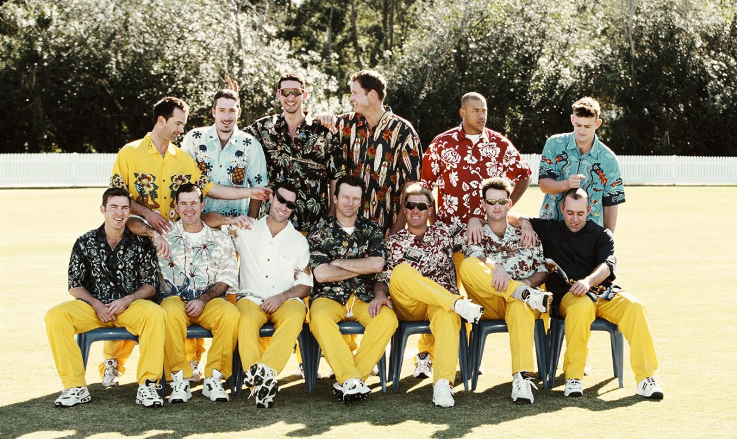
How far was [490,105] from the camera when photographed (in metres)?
33.5

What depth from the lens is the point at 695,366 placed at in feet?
19.6

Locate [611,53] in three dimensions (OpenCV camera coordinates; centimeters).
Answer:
(957, -655, 3428)

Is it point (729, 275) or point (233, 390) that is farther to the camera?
point (729, 275)

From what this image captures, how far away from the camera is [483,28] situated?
107 feet

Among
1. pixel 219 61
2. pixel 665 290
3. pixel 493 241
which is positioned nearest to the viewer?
pixel 493 241

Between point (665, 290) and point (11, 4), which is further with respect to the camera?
point (11, 4)

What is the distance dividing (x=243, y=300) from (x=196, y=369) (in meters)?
0.70

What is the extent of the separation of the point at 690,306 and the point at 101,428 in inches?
227

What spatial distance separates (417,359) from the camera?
242 inches

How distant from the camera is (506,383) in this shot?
18.8ft

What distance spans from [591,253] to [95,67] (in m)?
28.2

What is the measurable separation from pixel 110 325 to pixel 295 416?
4.36ft

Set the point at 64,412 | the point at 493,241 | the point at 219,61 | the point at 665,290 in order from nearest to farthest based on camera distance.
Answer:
the point at 64,412 < the point at 493,241 < the point at 665,290 < the point at 219,61

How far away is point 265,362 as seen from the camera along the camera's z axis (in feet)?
16.9

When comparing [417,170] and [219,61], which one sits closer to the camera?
[417,170]

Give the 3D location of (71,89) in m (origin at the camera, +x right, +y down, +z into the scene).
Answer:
(-10.74, -4.70, 31.47)

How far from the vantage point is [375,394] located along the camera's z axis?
547 centimetres

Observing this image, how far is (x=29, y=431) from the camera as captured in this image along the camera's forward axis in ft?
14.9

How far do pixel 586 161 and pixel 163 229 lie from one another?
3.00 m

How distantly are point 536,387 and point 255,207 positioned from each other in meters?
2.30

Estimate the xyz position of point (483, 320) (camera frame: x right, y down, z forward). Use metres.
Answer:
(0.75, 0.65, 5.65)

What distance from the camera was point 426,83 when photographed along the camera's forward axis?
33031mm
